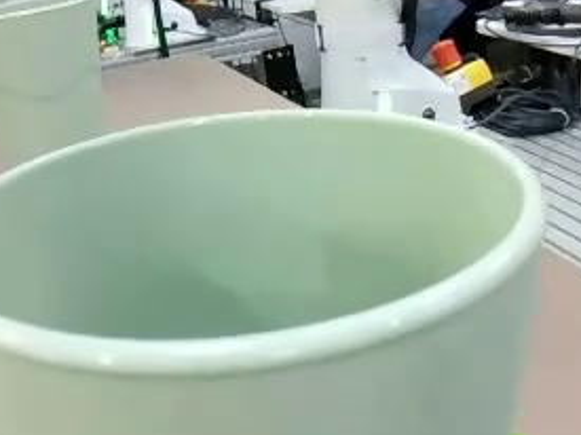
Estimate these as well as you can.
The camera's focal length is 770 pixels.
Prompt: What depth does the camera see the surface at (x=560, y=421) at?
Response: The camera is 29.7 cm from the surface at (x=560, y=421).

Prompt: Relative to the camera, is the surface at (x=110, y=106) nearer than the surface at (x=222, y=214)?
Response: No

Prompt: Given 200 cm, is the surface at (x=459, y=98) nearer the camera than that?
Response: Yes

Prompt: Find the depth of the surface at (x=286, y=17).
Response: Close to 214.7 cm.

